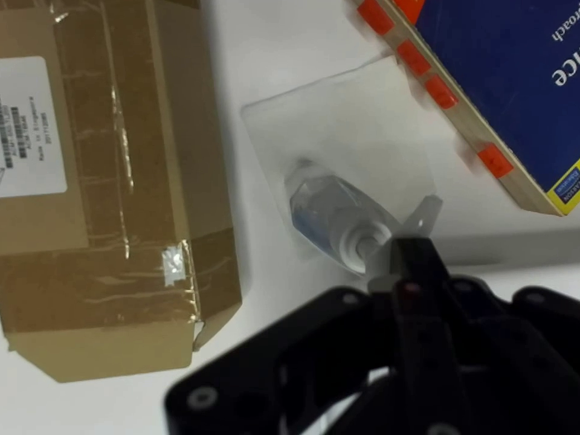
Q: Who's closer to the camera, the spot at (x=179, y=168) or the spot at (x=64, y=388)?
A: The spot at (x=179, y=168).
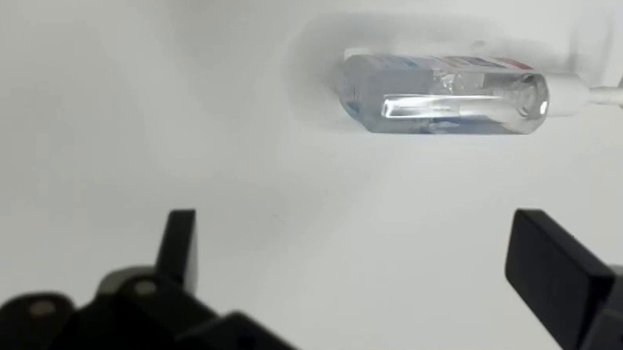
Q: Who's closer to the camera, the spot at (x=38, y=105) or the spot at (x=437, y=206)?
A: The spot at (x=38, y=105).
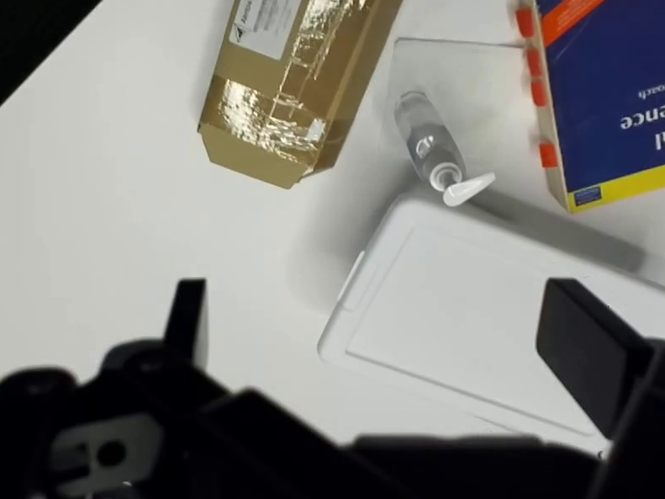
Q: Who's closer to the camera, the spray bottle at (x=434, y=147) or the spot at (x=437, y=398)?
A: The spray bottle at (x=434, y=147).
